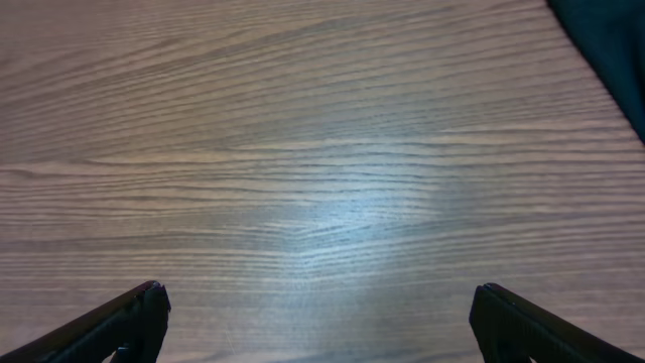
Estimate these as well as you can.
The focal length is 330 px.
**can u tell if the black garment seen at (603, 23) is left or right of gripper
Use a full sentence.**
In this image, the black garment seen at (603, 23) sits on the gripper's right.

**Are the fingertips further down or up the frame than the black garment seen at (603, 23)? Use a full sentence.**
The fingertips are further down in the frame.

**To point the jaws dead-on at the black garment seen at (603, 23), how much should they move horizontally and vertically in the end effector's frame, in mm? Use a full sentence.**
To center the black garment seen at (603, 23) on the tool axis, the gripper moves 226 millimeters right and 77 millimeters up.

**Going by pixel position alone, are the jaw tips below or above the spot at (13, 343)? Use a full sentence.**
In the camera image, the jaw tips are above the spot at (13, 343).

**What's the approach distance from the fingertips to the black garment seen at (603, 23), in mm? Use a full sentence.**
Moving straight along its axis, the tool tip reaches the level of the black garment seen at (603, 23) after 218 millimeters.

